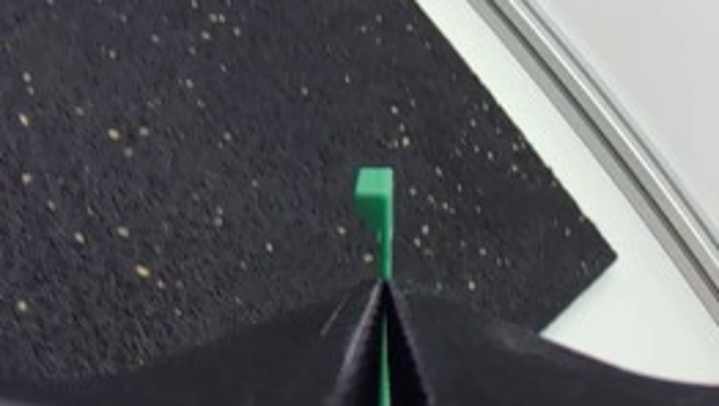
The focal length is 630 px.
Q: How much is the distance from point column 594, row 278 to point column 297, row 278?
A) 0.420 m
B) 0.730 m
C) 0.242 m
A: C
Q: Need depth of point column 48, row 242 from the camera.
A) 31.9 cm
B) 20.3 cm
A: A
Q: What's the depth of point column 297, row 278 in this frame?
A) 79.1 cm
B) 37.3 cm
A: B
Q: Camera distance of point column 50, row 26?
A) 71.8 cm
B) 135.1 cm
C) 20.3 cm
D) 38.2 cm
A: D
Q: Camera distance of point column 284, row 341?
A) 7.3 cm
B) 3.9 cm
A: A
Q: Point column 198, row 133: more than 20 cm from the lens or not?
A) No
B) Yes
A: B
